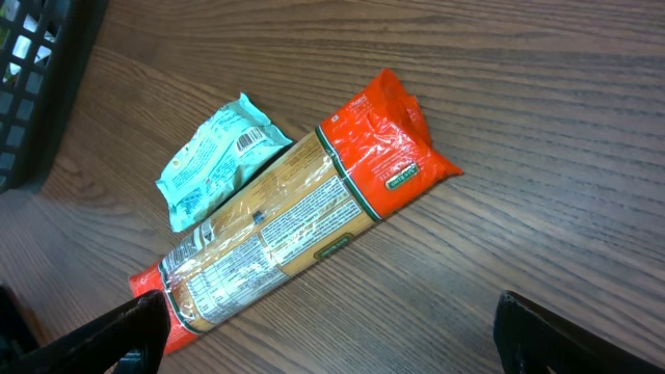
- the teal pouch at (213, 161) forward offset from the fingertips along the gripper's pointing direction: 216 millimetres
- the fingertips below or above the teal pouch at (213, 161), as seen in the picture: below
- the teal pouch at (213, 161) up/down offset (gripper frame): 36 millimetres down
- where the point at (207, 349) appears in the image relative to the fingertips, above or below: below
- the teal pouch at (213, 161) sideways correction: 107 millimetres left
